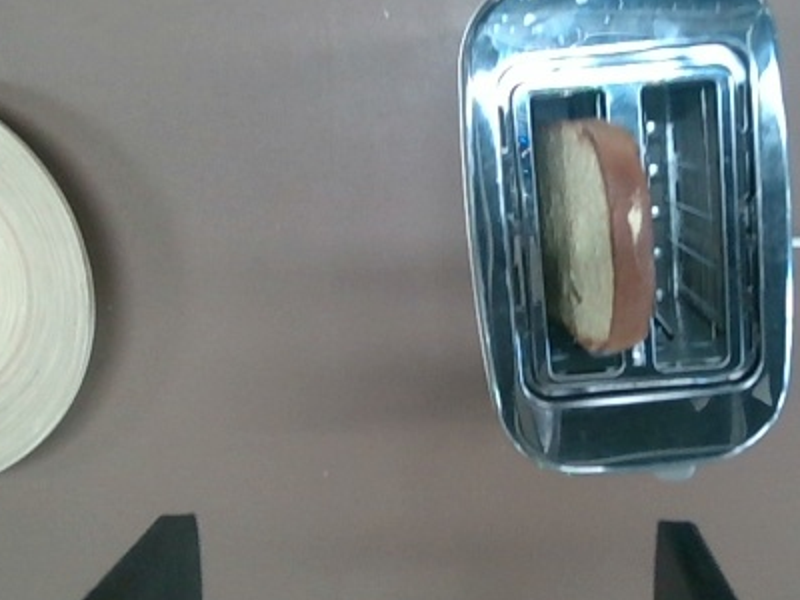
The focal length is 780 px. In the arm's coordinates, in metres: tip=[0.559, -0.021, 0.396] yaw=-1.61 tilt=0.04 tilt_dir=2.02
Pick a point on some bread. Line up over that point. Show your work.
Bread: at (593, 235)
Where the gripper would land: (476, 317)
Error right in the picture ≈ 0.053 m
Error up in the picture ≈ 0.046 m
Picture right, in the arm's axes = (cos(yaw), sin(yaw)) = (cos(-1.61), sin(-1.61)) = (-0.039, -0.999)
Picture up, in the arm's axes = (-sin(yaw), cos(yaw)) = (0.999, -0.039)
Move = error right × picture right + error up × picture up = 0.053 × (-0.039, -0.999) + 0.046 × (0.999, -0.039) = (0.044, -0.055) m
Goal = tip + move = (0.559, -0.021) + (0.044, -0.055) = (0.603, -0.076) m
Length of the move = √(0.044² + (-0.055)²) = 0.070 m
Lined up before moving (within 0.02 m)? 0.070 ≥ 0.02, so no
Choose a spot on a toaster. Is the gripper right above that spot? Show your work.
Toaster: at (627, 15)
Where the gripper would land: (476, 317)
Error right in the picture ≈ 0.070 m
Error up in the picture ≈ 0.143 m
Picture right, in the arm's axes = (cos(yaw), sin(yaw)) = (cos(-1.61), sin(-1.61)) = (-0.039, -0.999)
Picture up, in the arm's axes = (-sin(yaw), cos(yaw)) = (0.999, -0.039)
Move = error right × picture right + error up × picture up = 0.070 × (-0.039, -0.999) + 0.143 × (0.999, -0.039) = (0.140, -0.076) m
Goal = tip + move = (0.559, -0.021) + (0.140, -0.076) = (0.699, -0.097) m
Length of the move = √(0.140² + (-0.076)²) = 0.159 m
Lined up (within 0.02 m)? 0.159 ≥ 0.02, so no
